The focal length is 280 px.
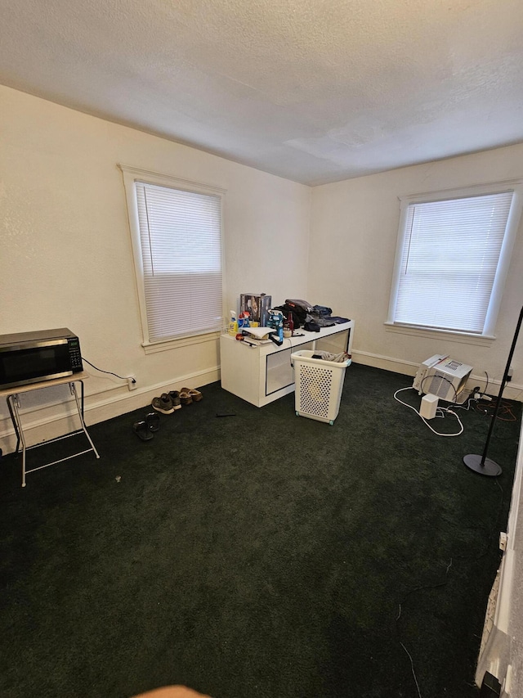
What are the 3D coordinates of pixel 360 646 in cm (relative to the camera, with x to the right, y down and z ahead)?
(38, 115, 110)

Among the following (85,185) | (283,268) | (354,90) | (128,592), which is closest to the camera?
(128,592)

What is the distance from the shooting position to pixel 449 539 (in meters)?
1.53

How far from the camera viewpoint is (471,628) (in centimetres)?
116

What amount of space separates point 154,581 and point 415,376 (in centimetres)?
321

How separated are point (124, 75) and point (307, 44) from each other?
108 centimetres

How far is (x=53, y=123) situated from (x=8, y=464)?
8.05 ft

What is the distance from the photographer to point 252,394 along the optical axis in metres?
2.88

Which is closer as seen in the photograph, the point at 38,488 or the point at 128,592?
the point at 128,592

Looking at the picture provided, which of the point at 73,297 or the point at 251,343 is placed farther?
the point at 251,343

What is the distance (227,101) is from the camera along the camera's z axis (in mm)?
1912

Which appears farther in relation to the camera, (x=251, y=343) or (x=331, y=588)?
(x=251, y=343)

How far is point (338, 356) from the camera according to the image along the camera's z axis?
270 centimetres

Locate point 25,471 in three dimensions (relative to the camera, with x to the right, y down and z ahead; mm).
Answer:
(-1619, 842, 1947)

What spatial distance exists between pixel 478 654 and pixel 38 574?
6.24ft

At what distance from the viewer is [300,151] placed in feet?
9.13

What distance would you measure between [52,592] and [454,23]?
10.3 ft

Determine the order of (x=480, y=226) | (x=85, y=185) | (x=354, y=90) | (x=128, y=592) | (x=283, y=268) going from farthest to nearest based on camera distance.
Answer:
1. (x=283, y=268)
2. (x=480, y=226)
3. (x=85, y=185)
4. (x=354, y=90)
5. (x=128, y=592)

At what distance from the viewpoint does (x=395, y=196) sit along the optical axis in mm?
3408

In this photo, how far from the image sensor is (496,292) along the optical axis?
2900 mm

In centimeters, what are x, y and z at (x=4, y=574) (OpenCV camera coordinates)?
(-122, 107, 135)

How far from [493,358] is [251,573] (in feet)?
10.4

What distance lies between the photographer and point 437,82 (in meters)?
1.69
